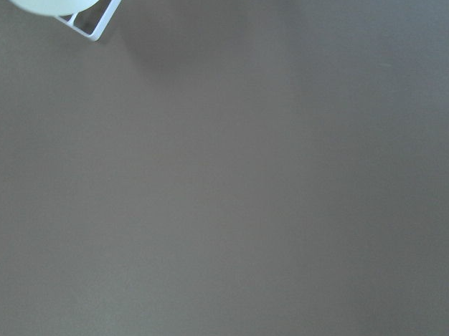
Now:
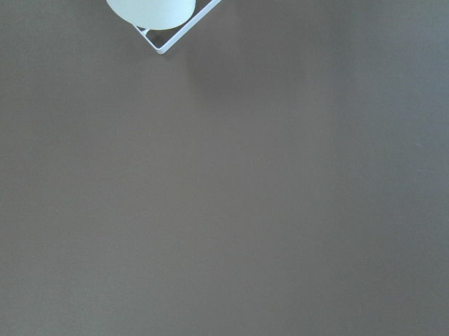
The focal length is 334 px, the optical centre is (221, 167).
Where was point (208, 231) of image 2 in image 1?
[176, 242]
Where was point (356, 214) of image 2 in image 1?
[311, 169]
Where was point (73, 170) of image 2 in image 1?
[26, 236]
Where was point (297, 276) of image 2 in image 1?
[278, 251]
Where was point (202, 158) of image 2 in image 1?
[142, 175]
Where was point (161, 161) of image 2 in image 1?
[104, 194]
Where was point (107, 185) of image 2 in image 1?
[63, 237]
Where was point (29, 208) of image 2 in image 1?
[1, 287]
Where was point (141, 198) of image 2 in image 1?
[100, 237]
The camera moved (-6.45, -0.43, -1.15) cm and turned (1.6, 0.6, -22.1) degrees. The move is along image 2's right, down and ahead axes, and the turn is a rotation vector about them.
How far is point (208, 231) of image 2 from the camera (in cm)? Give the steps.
Same point in image 1: (176, 242)
Lens distortion: small
Without the rotation = (176, 242) rotated by (-1.6, -0.6, 22.1) degrees = (145, 228)
Parallax in x = 145 - 208 = -63 px
Pixels from centre = 145 - 221 = -76 px
Depth = (focal length * move right - pixels from centre * move ahead) / parallax = (334 * (-6.45) - (-76) * (-1.15)) / (-63) = (-2154.3 - 87.4) / (-63) = -2241.7 / (-63) = 35.6 cm
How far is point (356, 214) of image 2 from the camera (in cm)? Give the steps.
Same point in image 1: (311, 169)
Lens distortion: small
Without the rotation = (311, 169) rotated by (-1.6, -0.6, 22.1) degrees = (298, 211)
Parallax in x = 298 - 356 = -58 px
Pixels from centre = 298 - 221 = 77 px
Depth = (focal length * move right - pixels from centre * move ahead) / parallax = (334 * (-6.45) - 77 * (-1.15)) / (-58) = (-2154.3 - (-88.55)) / (-58) = -2065.75 / (-58) = 35.6 cm
